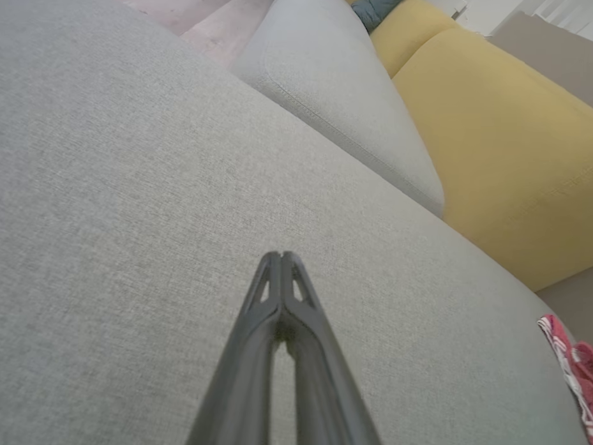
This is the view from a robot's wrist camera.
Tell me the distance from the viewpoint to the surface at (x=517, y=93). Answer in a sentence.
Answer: The range from the camera to the surface at (x=517, y=93) is 0.837 m.
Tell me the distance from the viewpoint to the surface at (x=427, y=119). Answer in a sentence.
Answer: The range from the camera to the surface at (x=427, y=119) is 1.097 m.
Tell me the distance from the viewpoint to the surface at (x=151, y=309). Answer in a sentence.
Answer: The range from the camera to the surface at (x=151, y=309) is 0.154 m.
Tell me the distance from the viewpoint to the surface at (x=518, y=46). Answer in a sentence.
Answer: The range from the camera to the surface at (x=518, y=46) is 1.397 m.
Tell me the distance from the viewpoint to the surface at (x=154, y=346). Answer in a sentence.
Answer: The range from the camera to the surface at (x=154, y=346) is 0.146 m.
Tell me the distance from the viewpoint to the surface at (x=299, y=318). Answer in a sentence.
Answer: The range from the camera to the surface at (x=299, y=318) is 0.075 m.
